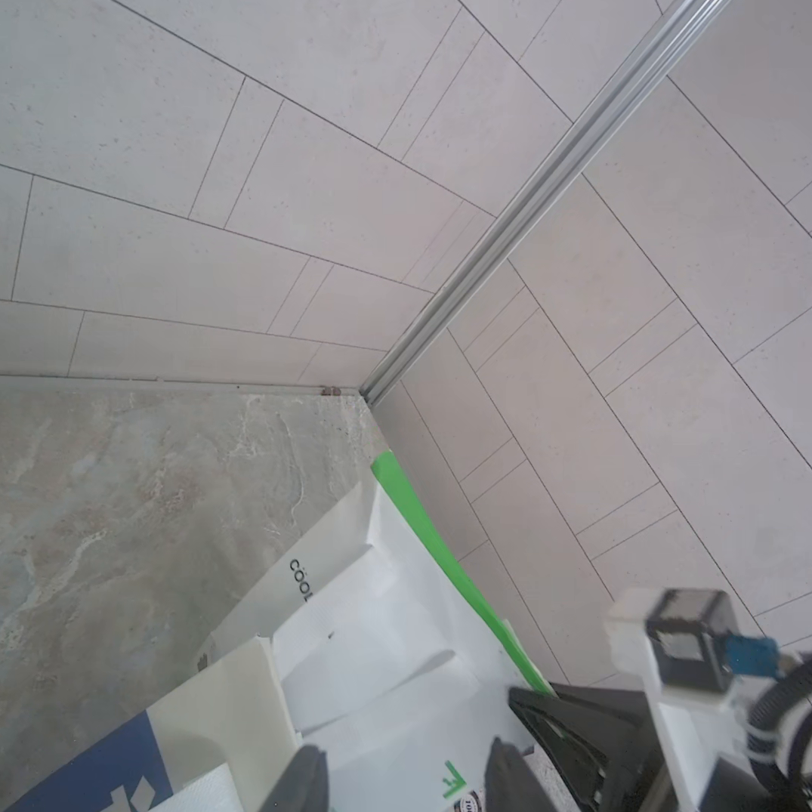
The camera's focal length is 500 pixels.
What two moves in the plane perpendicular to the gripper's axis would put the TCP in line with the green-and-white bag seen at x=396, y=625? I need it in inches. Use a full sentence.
The sideways and vertical offset from the gripper's axis to the green-and-white bag seen at x=396, y=625 is 0.3 inches to the left and 5.7 inches down.
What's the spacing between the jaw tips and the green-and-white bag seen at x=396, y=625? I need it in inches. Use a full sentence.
Measured from the fingertips, the green-and-white bag seen at x=396, y=625 is 9.4 inches away.
